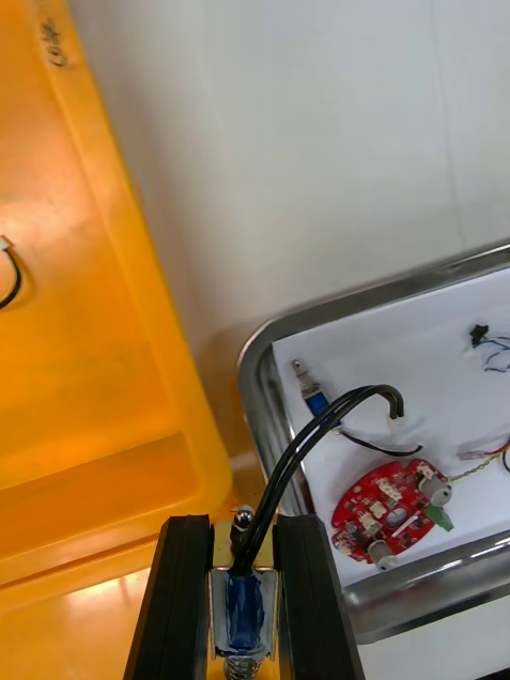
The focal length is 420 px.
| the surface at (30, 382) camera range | 25.4 cm |
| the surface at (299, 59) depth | 23.0 cm |
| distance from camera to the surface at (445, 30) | 23.8 cm |
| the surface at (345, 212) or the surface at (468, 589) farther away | The surface at (468, 589) |
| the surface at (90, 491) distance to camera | 24.6 cm |
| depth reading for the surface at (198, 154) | 23.6 cm |
